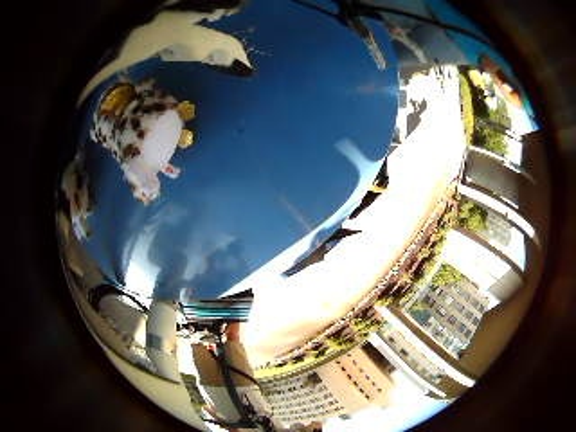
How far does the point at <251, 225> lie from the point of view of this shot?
0.214 metres.
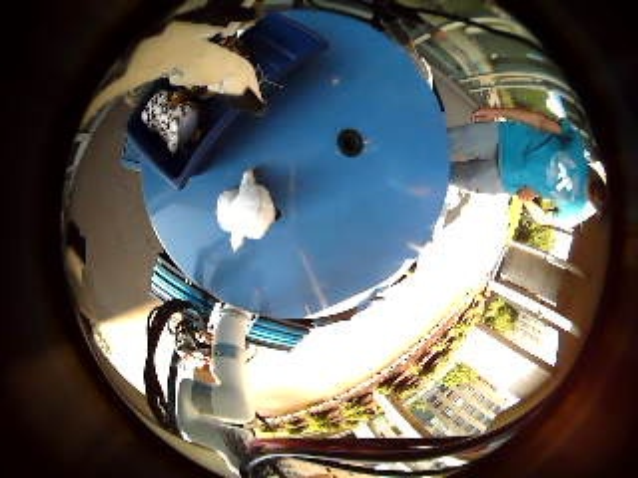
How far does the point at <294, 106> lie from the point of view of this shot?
0.279 metres.
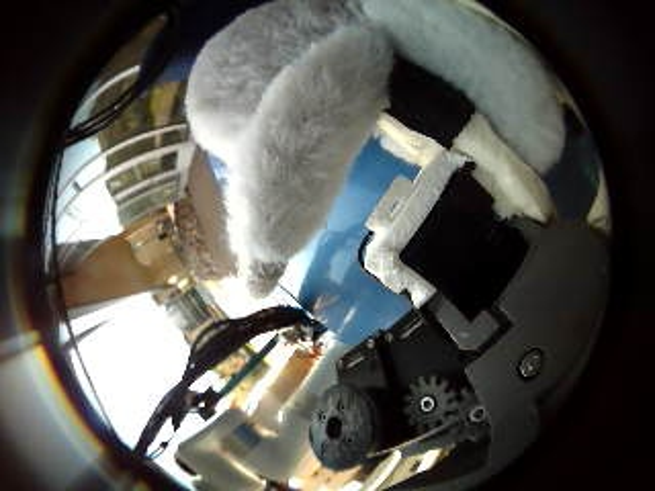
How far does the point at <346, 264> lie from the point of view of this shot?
0.130 metres.
